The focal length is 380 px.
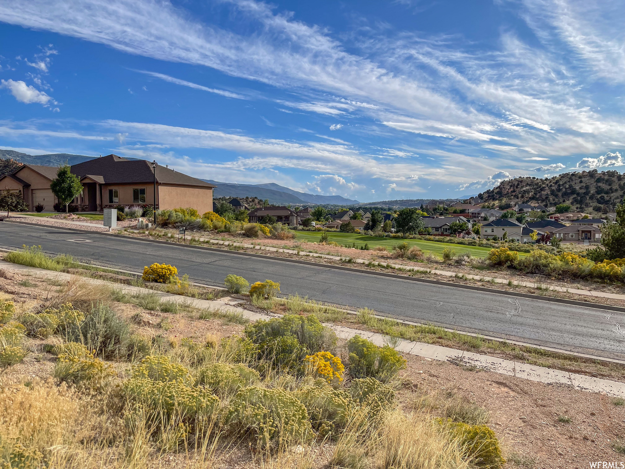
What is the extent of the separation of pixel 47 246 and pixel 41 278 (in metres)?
9.35

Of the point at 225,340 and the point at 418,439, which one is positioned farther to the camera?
the point at 225,340

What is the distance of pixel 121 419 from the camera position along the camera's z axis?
3.59 metres

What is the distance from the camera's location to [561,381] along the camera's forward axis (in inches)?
263

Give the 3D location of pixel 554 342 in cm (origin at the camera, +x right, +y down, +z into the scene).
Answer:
(581, 260, 908)

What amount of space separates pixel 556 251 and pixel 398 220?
27.4 meters

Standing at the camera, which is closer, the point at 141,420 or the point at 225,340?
the point at 141,420

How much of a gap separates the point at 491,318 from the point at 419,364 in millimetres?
5166

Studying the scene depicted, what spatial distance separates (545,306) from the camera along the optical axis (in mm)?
13008

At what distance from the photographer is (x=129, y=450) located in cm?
312

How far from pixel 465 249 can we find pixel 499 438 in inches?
1290

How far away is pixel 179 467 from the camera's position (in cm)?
315

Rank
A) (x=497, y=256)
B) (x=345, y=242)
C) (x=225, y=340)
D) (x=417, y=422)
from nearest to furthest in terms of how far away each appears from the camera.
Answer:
(x=417, y=422), (x=225, y=340), (x=497, y=256), (x=345, y=242)

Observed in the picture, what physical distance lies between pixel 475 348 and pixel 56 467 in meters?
7.77

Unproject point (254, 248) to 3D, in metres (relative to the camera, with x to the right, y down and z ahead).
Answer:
(-3.39, 0.83, 22.11)

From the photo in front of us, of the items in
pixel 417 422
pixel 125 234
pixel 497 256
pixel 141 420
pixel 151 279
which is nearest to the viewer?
pixel 141 420

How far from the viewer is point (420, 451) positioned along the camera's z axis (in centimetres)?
352

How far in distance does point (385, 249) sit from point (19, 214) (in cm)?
3266

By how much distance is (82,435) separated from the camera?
318 cm

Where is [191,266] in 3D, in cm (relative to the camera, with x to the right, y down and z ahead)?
(-525, 140, 1638)

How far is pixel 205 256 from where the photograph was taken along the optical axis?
760 inches

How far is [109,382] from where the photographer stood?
4191 mm

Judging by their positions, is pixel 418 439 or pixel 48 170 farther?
pixel 48 170
